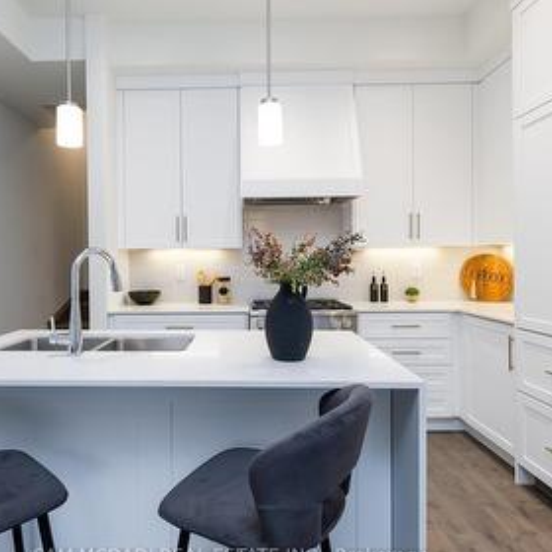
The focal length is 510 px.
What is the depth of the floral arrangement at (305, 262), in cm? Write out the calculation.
Edges: (247, 237), (364, 241)
Actual span ~ 39.7 cm
Apparent span = sqrt((364 - 247)**2 + (241 - 237)**2) = 117 px
Depth = focal length * actual span / apparent span = 510 * 39.7 / 117 = 173.1 cm
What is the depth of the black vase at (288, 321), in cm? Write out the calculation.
Edges: (287, 281), (286, 362)
Actual span ~ 27.7 cm
Apparent span = sqrt((287 - 286)**2 + (362 - 281)**2) = 81 px
Depth = focal length * actual span / apparent span = 510 * 27.7 / 81 = 174.4 cm
